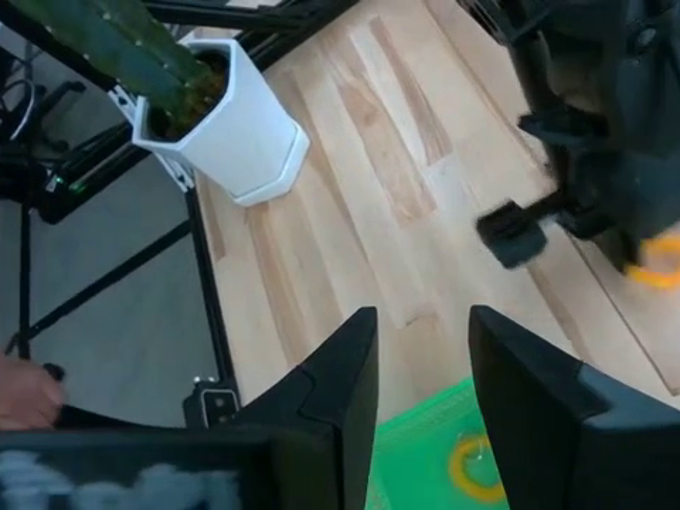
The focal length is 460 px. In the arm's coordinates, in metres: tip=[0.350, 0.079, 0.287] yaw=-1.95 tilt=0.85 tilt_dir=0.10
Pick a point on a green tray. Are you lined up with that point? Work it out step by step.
Green tray: at (417, 438)
Spot straight below the gripper: (578, 401)
Gap right in the image ≈ -0.131 m
Gap up in the image ≈ -0.027 m
Image right, in the arm's axes = (cos(yaw), sin(yaw)) = (cos(-1.95), sin(-1.95)) = (-0.370, -0.929)
Image up, in the arm's axes = (-sin(yaw), cos(yaw)) = (0.929, -0.370)
Move = gap right * image right + gap up * image up = -0.131 * (-0.370, -0.929) + (-0.027) * (0.929, -0.370) = (0.023, 0.132) m
New position = tip + move = (0.350, 0.079) + (0.023, 0.132) = (0.373, 0.211) m
Distance to move = sqrt(0.023^2 + 0.132^2) = 0.134 m
Lined up (within 0.02 m)? 0.134 >= 0.02, so no
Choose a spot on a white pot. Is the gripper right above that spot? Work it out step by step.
White pot: at (244, 146)
Spot straight below the gripper: (578, 401)
Gap right in the image ≈ -0.277 m
Gap up in the image ≈ 0.250 m
Image right, in the arm's axes = (cos(yaw), sin(yaw)) = (cos(-1.95), sin(-1.95)) = (-0.370, -0.929)
Image up, in the arm's axes = (-sin(yaw), cos(yaw)) = (0.929, -0.370)
Move = gap right * image right + gap up * image up = -0.277 * (-0.370, -0.929) + 0.250 * (0.929, -0.370) = (0.335, 0.165) m
New position = tip + move = (0.350, 0.079) + (0.335, 0.165) = (0.685, 0.244) m
Distance to move = sqrt(0.335^2 + 0.165^2) = 0.373 m
Lined up (within 0.02 m)? 0.373 >= 0.02, so no
